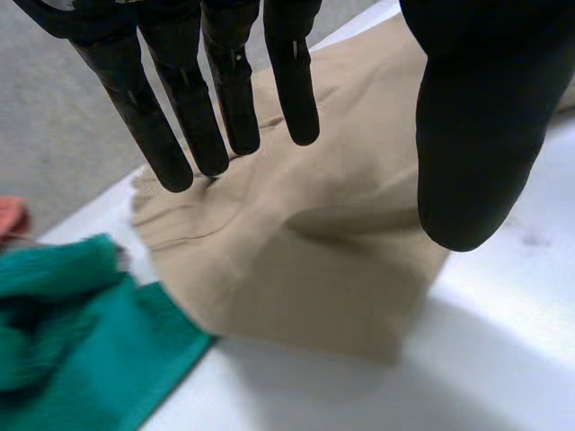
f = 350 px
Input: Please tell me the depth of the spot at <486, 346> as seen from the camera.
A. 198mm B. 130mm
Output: A.
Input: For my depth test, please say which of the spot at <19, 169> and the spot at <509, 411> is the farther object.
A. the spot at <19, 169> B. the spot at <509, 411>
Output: A.
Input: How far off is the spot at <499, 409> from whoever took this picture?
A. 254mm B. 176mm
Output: B.
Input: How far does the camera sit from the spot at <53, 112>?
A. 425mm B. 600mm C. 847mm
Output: B.
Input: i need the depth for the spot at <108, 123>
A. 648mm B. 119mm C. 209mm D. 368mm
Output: A.
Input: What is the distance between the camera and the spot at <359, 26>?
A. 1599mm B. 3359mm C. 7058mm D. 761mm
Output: D.
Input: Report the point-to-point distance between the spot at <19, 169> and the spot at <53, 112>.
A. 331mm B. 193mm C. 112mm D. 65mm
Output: C.
